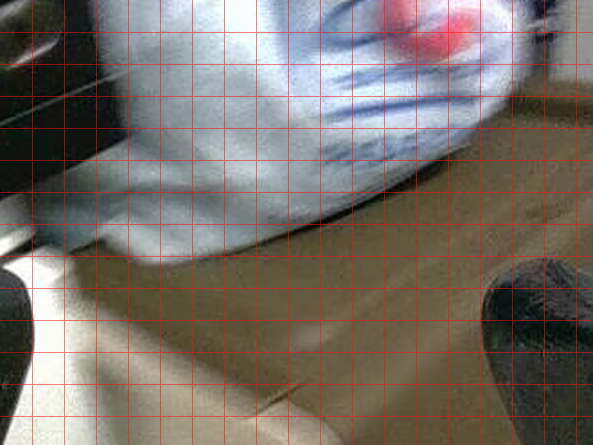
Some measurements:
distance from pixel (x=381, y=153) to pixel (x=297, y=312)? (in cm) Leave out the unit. 10.6
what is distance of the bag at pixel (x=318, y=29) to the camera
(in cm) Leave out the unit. 36.6
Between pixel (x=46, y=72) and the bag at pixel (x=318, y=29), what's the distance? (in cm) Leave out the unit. 13.7
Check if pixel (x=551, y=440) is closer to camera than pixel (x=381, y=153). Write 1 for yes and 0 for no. 1
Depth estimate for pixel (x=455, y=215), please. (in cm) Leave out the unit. 38.5
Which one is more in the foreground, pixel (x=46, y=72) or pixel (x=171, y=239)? pixel (x=46, y=72)
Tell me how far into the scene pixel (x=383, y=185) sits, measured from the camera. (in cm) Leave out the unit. 40.3
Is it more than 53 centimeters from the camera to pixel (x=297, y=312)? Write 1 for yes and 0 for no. 0
